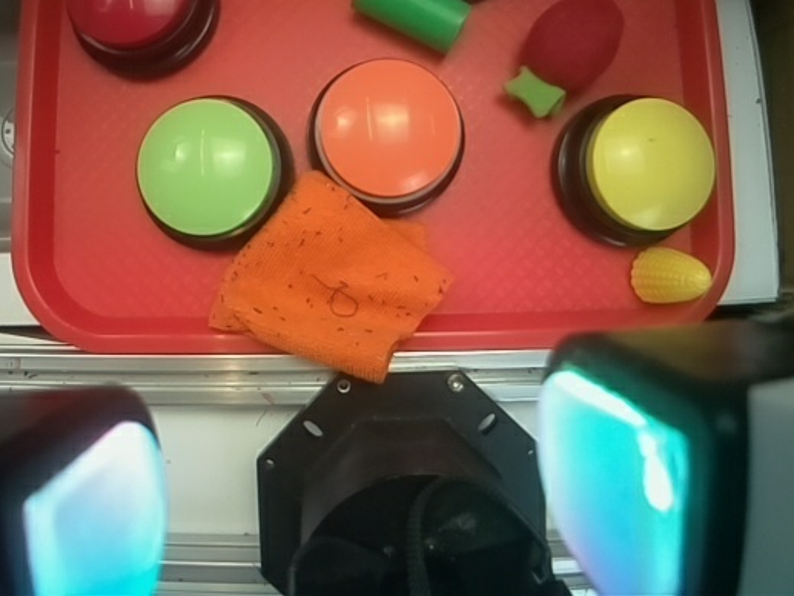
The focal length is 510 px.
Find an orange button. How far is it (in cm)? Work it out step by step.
Pixel: (389, 128)
Opposite edges: (327, 84), (450, 176)
Size in pixels = √((450 − 327)² + (176 − 84)²) = 154 px
Actual size ≈ 8.2 cm
Distance = focal length × actual size ÷ size in pixels = 510 × 8.2 ÷ 154 = 27.2 cm
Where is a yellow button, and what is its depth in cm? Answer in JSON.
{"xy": [650, 163], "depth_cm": 26.3}
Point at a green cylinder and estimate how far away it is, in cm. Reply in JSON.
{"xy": [412, 5], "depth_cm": 27.3}
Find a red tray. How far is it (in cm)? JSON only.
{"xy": [289, 11], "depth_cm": 29.8}
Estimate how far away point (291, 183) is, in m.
0.290
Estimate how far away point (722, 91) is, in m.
0.285
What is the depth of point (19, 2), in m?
0.304
